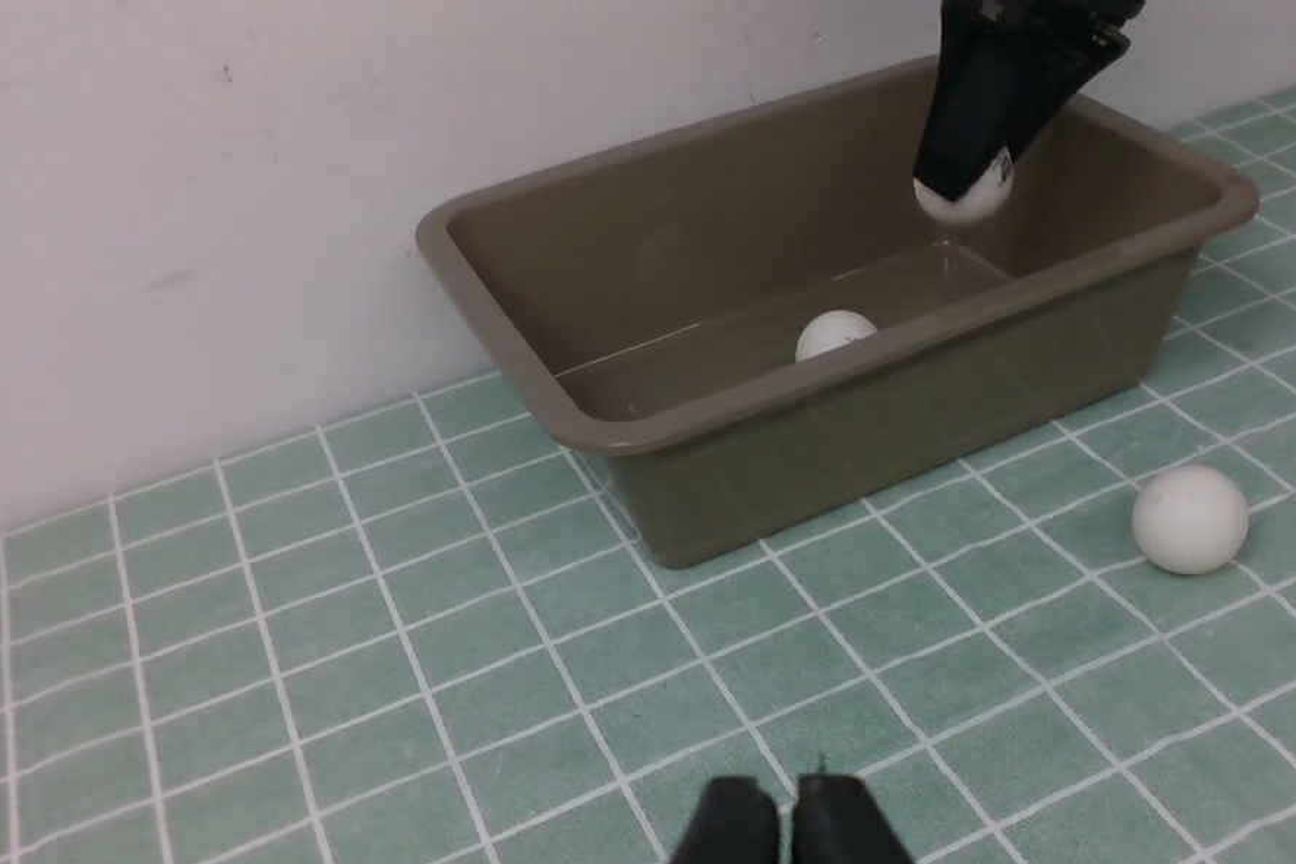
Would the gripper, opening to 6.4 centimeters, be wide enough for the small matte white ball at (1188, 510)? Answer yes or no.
yes
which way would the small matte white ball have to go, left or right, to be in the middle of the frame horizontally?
left
